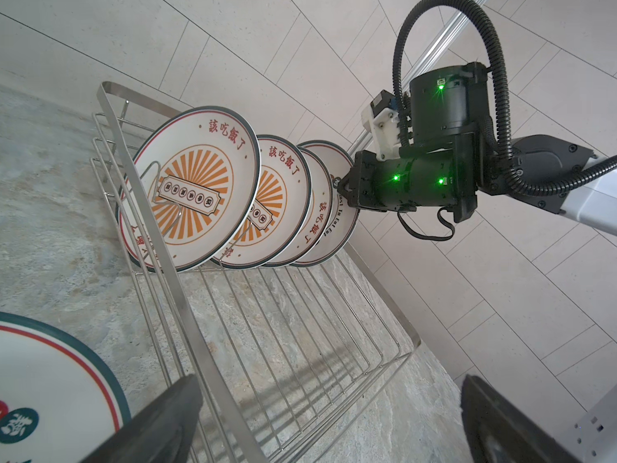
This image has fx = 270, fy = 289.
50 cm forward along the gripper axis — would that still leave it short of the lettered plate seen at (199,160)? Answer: no
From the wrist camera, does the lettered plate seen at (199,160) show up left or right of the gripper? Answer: From what I can see, left.
